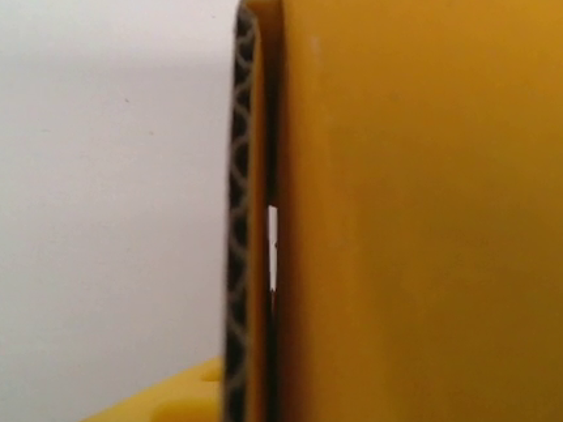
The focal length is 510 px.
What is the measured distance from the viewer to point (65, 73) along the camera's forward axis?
264 mm

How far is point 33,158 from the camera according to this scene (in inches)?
9.35

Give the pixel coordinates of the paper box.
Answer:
(486, 241)

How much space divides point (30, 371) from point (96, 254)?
0.05 metres

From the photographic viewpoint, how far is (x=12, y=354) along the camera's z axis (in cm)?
19.6

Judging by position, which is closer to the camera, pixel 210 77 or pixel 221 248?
pixel 221 248

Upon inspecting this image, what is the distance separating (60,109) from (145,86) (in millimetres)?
45

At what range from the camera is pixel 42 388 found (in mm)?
193

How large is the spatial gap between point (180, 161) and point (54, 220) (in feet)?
0.21

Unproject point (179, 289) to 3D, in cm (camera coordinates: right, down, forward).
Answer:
(-4.4, 3.4, 22.2)

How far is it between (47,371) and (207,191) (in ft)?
0.34

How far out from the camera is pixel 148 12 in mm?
297

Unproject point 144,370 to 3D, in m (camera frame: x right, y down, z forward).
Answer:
(-0.054, 0.063, 0.204)

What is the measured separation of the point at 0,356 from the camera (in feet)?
0.64

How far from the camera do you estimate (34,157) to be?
0.781ft

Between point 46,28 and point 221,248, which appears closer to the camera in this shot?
point 221,248

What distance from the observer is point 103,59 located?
0.27 metres

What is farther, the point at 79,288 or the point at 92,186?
the point at 92,186
